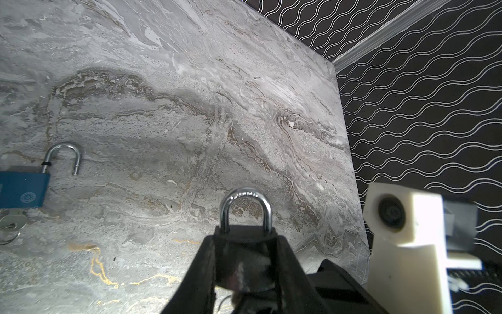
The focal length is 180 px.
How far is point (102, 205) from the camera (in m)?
0.23
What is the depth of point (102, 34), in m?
0.27
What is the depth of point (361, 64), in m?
0.69
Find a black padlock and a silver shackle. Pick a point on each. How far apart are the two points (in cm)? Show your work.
Black padlock: at (244, 244), depth ≈ 8.2 cm
Silver shackle: at (243, 192), depth ≈ 8.6 cm
Offset across the image ≈ 2.2 cm
Depth offset = 8.6 - 8.2 = 0.4 cm
Straight-line distance = √(offset across the image² + depth offset²) = √(2.2² + 0.4²) = 2.2 cm
